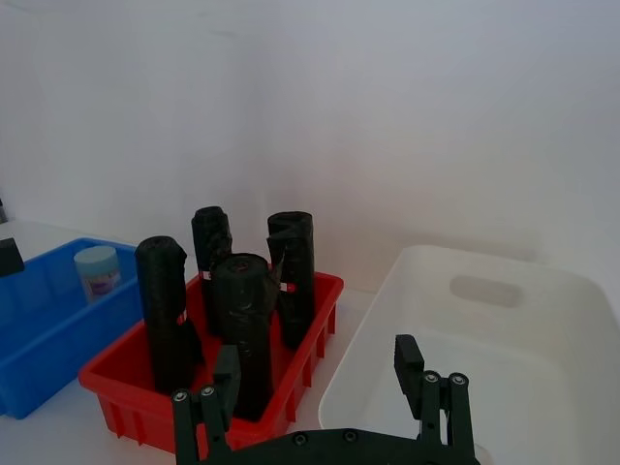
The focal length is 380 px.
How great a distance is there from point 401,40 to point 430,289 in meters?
0.293

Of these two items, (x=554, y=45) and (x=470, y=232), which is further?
(x=470, y=232)

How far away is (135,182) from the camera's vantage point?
25.97 inches

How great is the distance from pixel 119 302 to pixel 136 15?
407 mm

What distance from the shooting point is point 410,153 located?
479 millimetres

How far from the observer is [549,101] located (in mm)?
405

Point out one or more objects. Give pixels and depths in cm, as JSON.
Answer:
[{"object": "tub", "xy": [97, 271], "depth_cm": 48.2}]

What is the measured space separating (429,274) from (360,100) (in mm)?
231

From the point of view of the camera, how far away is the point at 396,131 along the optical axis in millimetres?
475

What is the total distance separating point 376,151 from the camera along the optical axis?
493 mm

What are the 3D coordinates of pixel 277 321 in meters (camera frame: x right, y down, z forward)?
(-0.040, 0.113, 0.490)

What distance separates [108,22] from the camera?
1.847 ft

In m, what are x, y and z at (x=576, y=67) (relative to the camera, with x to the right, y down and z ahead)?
(0.274, -0.169, 0.386)

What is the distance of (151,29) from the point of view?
543 millimetres

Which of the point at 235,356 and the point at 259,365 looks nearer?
the point at 235,356

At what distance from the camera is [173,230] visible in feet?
2.197

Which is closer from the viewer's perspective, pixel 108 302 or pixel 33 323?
pixel 108 302

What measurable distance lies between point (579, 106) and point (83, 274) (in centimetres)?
60.7
